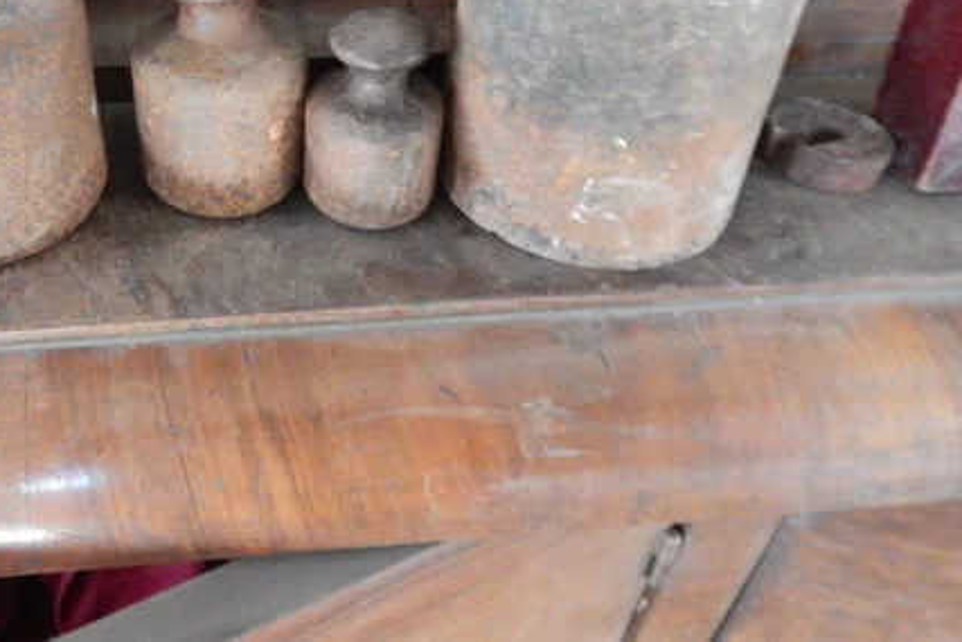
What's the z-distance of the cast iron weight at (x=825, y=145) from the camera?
The distance from the camera to the cast iron weight at (x=825, y=145) is 0.720 m.
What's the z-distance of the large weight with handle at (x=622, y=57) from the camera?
The distance from the camera to the large weight with handle at (x=622, y=57) is 0.615 m.
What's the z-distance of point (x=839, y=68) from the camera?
The distance from the camera to point (x=839, y=68) is 0.797 m.
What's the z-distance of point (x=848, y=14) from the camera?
The distance from the camera to point (x=848, y=14) is 0.777 m.
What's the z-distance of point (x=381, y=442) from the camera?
The distance from the camera to point (x=381, y=442) is 0.619 m.
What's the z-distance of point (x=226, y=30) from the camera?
The distance from the camera to point (x=226, y=30) is 0.661 m.
